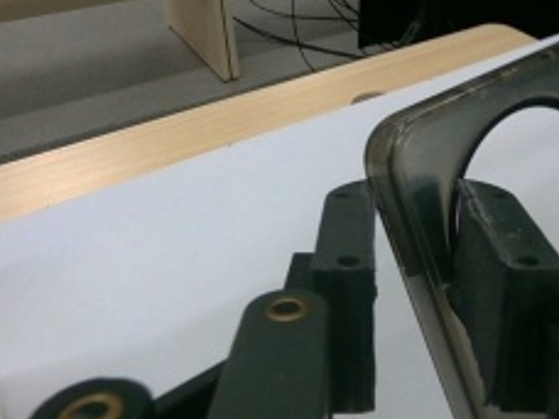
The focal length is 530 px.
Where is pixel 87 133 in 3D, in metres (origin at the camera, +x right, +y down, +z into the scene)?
(-0.549, -0.225, 1.669)

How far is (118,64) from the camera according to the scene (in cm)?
198.8

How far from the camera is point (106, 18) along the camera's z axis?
2296mm

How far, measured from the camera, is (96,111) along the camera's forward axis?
1.760 meters

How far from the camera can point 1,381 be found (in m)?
0.285

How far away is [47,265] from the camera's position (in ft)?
1.117

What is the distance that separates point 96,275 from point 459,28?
1326mm

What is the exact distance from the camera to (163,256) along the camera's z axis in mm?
340

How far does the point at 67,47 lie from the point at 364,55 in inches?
43.22

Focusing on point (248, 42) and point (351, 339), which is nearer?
point (351, 339)

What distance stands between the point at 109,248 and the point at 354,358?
0.295 meters

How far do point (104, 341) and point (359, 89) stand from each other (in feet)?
1.079

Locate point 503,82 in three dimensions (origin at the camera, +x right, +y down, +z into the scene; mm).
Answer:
(49, -28, 110)

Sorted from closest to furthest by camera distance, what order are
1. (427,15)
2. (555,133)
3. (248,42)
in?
1. (555,133)
2. (427,15)
3. (248,42)

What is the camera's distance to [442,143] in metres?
0.097

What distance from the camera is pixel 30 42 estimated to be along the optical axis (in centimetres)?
215.2

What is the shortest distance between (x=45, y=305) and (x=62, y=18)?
2.279 m

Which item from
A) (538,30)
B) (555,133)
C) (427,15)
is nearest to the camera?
(555,133)

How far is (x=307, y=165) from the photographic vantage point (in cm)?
39.7

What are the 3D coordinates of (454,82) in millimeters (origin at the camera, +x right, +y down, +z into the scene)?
(162, -118, 469)

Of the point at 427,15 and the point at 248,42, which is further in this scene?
the point at 248,42

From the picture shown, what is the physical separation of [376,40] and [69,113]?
0.964m
